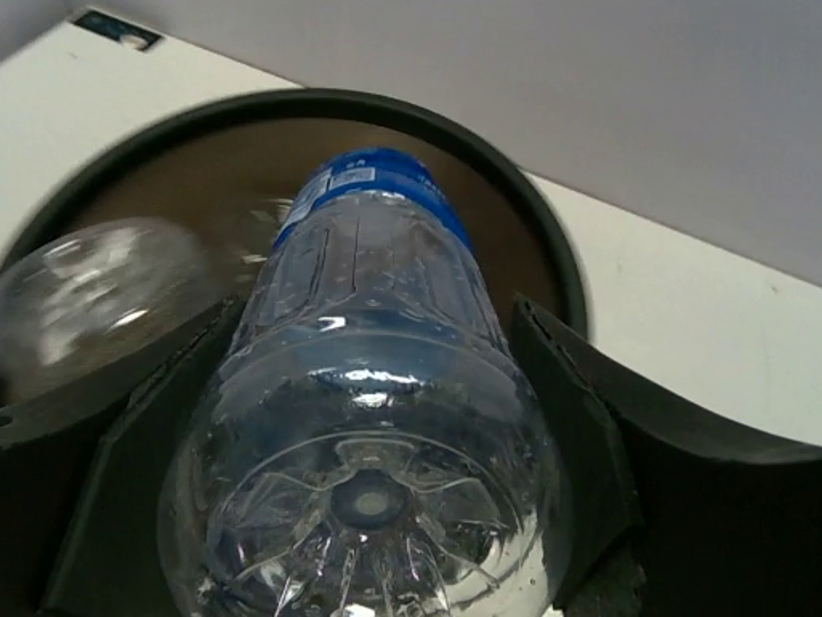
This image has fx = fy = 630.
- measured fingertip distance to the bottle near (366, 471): 56 mm
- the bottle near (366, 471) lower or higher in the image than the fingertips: lower
